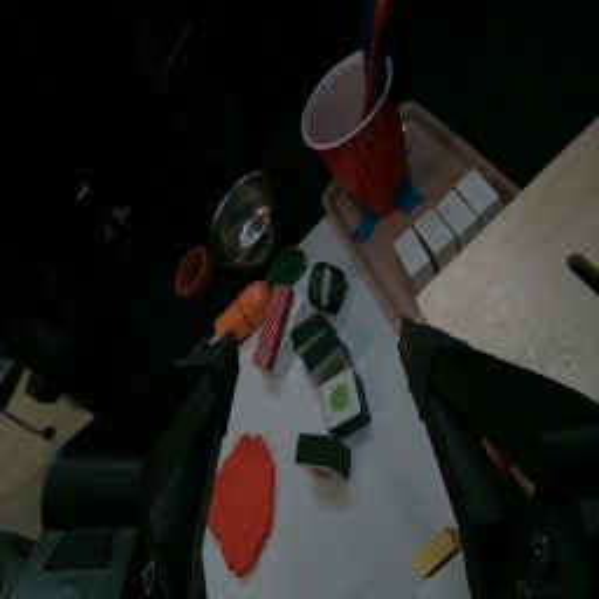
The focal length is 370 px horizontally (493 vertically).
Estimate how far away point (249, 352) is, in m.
0.46
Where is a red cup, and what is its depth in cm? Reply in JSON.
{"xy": [366, 157], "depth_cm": 35.5}
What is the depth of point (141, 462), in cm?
7.2
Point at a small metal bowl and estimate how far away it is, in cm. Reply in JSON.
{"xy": [242, 232], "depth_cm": 55.4}
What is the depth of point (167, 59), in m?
0.57
